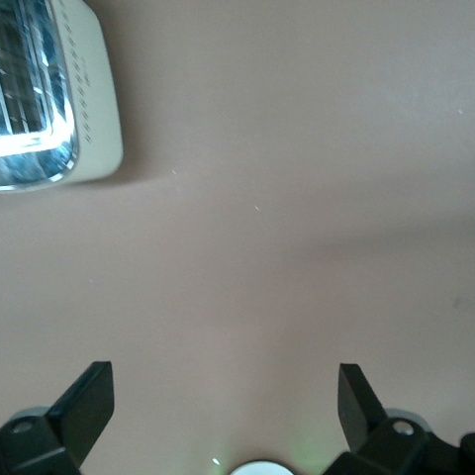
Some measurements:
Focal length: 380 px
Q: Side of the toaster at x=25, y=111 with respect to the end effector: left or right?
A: left
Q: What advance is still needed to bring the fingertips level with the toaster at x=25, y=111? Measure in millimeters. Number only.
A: 276
